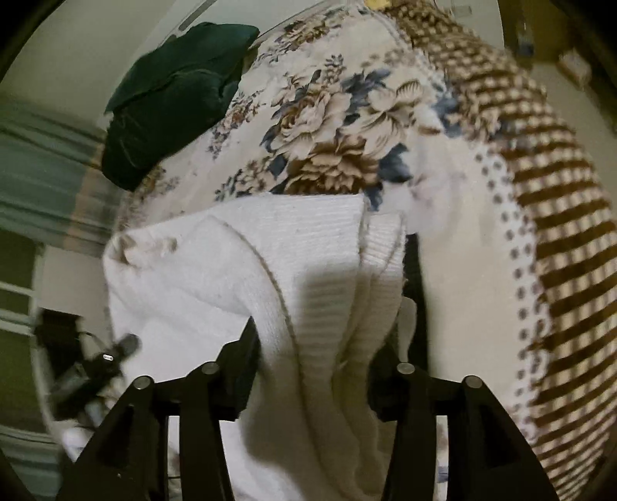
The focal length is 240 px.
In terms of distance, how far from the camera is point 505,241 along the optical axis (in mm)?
137

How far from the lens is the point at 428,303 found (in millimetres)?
162

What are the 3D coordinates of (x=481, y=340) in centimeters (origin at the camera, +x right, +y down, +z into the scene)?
(12.9, 5.9, 13.5)

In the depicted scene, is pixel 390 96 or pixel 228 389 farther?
pixel 390 96

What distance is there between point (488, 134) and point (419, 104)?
0.273ft

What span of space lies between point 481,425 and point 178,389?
0.100 metres

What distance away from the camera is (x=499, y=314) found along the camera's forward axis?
13.2cm

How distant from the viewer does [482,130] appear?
0.156 m

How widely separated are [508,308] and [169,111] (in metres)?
0.785

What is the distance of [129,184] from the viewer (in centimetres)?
70.1

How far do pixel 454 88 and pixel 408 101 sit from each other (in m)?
0.062

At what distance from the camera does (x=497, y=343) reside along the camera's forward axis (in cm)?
12.8

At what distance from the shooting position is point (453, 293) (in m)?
0.154

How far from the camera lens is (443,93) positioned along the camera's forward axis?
0.182m

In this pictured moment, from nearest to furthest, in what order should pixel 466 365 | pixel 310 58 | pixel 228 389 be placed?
pixel 228 389 → pixel 466 365 → pixel 310 58

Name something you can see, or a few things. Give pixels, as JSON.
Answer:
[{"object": "white knit", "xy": [239, 278]}, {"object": "bed", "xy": [328, 116]}]

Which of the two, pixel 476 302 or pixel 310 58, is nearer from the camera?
pixel 476 302

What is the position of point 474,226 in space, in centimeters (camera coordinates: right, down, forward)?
(13.1, -2.8, 15.3)
